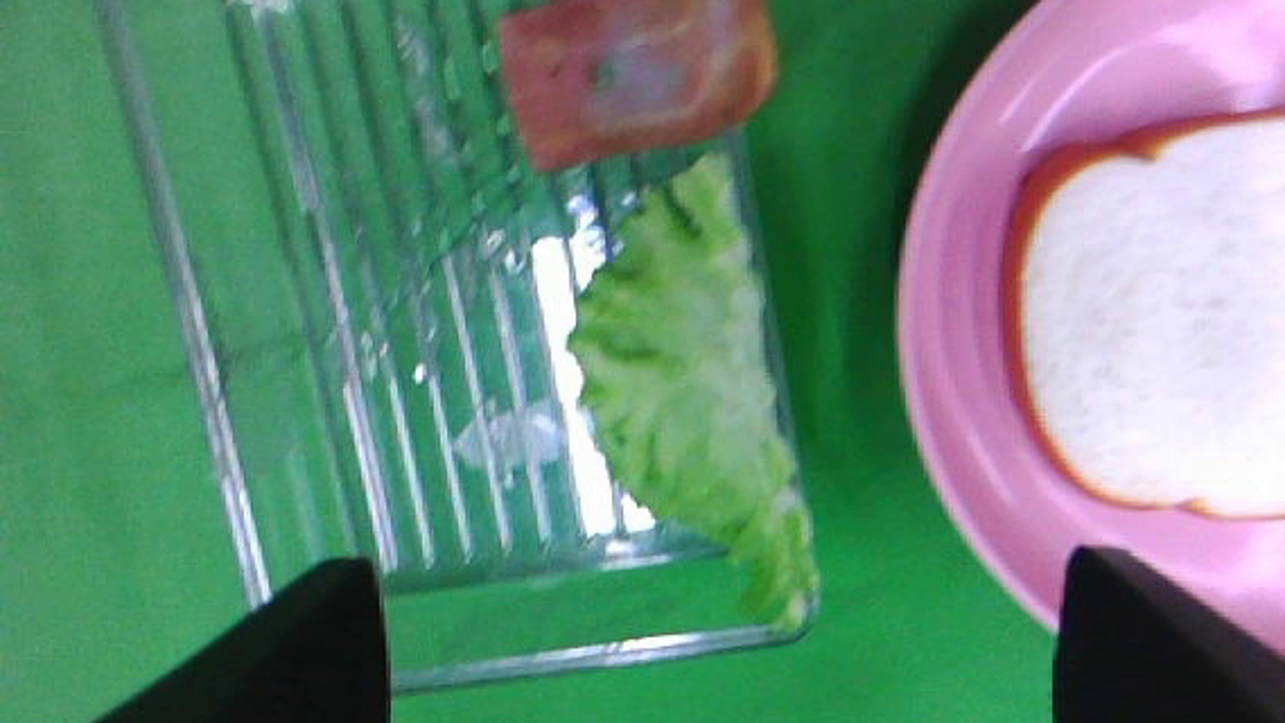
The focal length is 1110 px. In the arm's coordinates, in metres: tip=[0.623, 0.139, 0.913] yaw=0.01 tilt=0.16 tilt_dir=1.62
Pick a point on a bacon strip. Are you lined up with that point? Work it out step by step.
Bacon strip: at (656, 62)
Spot straight below the gripper: (709, 325)
Offset right in the picture ≈ -0.015 m
Offset up in the picture ≈ 0.067 m
Picture right, in the arm's axes = (cos(yaw), sin(yaw)) = (cos(0.01), sin(0.01)) = (1.000, 0.010)
Picture up, in the arm's axes = (-sin(yaw), cos(yaw)) = (-0.010, 1.000)
Move = offset right * picture right + offset up * picture up = -0.015 * (1.000, 0.010) + 0.067 * (-0.010, 1.000) = (-0.016, 0.067) m
Target = tip + move = (0.623, 0.139) + (-0.016, 0.067) = (0.607, 0.206) m
Distance to move = sqrt((-0.016)^2 + 0.067^2) = 0.069 m
Lined up (within 0.02 m)? 0.069 >= 0.02, so no
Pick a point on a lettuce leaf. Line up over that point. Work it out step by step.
Lettuce leaf: at (680, 394)
Spot straight below the gripper: (709, 325)
Offset right in the picture ≈ -0.008 m
Offset up in the picture ≈ -0.019 m
Picture right, in the arm's axes = (cos(yaw), sin(yaw)) = (cos(0.01), sin(0.01)) = (1.000, 0.010)
Picture up, in the arm's axes = (-sin(yaw), cos(yaw)) = (-0.010, 1.000)
Move = offset right * picture right + offset up * picture up = -0.008 * (1.000, 0.010) + (-0.019) * (-0.010, 1.000) = (-0.008, -0.019) m
Target = tip + move = (0.623, 0.139) + (-0.008, -0.019) = (0.615, 0.120) m
Distance to move = sqrt((-0.008)^2 + (-0.019)^2) = 0.021 m
Lined up to begin with (within 0.02 m)? 0.021 >= 0.02, so no
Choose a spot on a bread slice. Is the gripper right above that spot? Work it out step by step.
Bread slice: at (1227, 285)
Spot straight below the gripper: (709, 325)
Offset right in the picture ≈ 0.122 m
Offset up in the picture ≈ 0.017 m
Picture right, in the arm's axes = (cos(yaw), sin(yaw)) = (cos(0.01), sin(0.01)) = (1.000, 0.010)
Picture up, in the arm's axes = (-sin(yaw), cos(yaw)) = (-0.010, 1.000)
Move = offset right * picture right + offset up * picture up = 0.122 * (1.000, 0.010) + 0.017 * (-0.010, 1.000) = (0.122, 0.018) m
Target = tip + move = (0.623, 0.139) + (0.122, 0.018) = (0.745, 0.157) m
Distance to move = sqrt(0.122^2 + 0.018^2) = 0.123 m
Lined up (within 0.02 m)? 0.123 >= 0.02, so no
